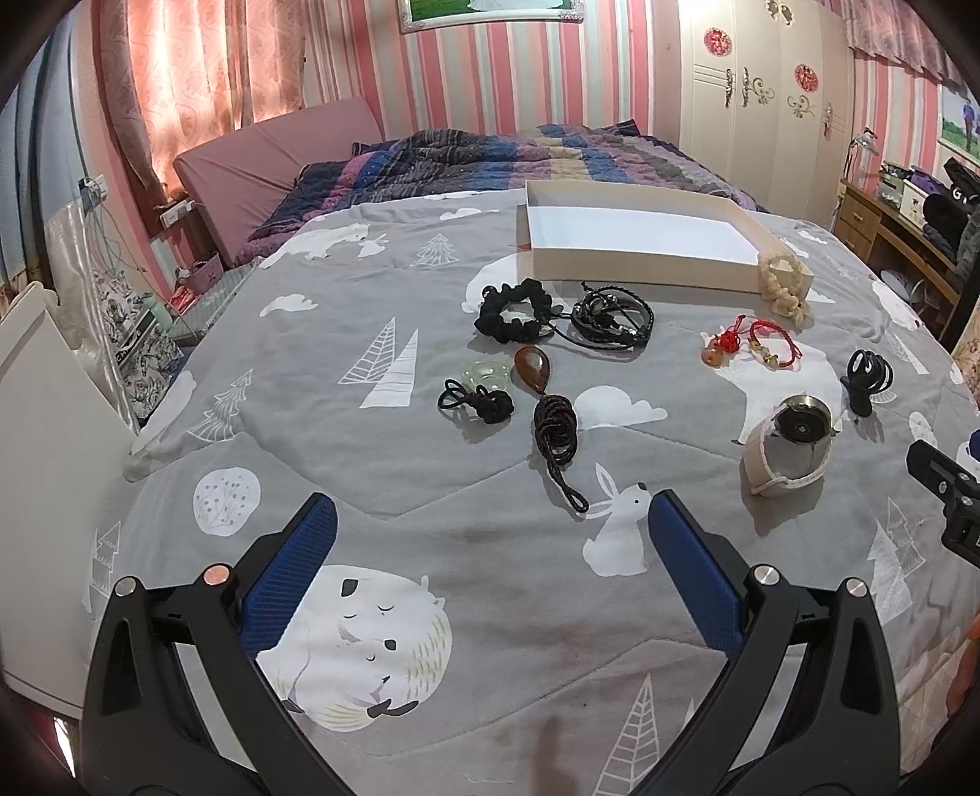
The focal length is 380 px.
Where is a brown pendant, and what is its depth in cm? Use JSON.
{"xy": [532, 363], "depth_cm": 25.8}
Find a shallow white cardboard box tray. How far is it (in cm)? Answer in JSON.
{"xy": [587, 230], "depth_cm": 42.0}
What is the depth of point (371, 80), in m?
2.13
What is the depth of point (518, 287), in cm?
31.3
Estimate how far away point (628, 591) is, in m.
0.15
